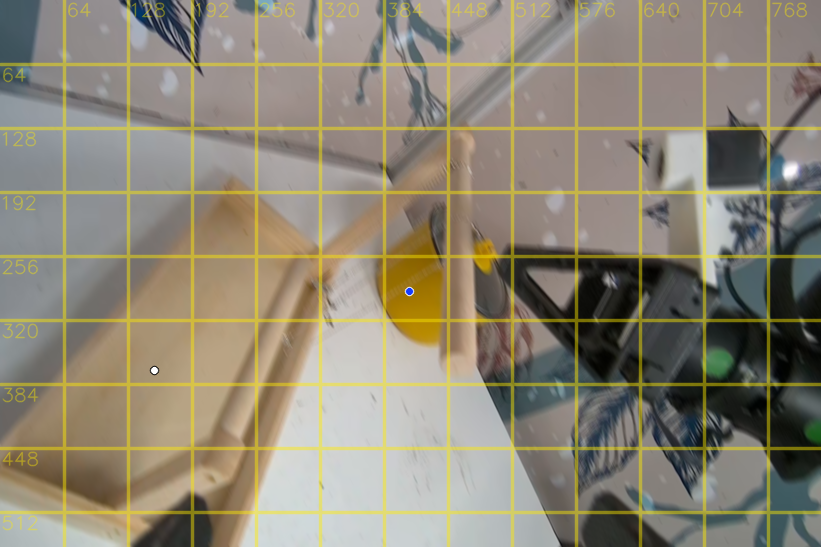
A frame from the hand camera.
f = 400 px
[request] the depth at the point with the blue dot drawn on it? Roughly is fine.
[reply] Roughly 53 cm.
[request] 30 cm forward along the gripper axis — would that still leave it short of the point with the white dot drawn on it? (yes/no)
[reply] No.
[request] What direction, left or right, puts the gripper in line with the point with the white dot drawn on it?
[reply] Left.
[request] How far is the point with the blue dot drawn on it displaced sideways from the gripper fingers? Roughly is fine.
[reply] Right by 2 cm.
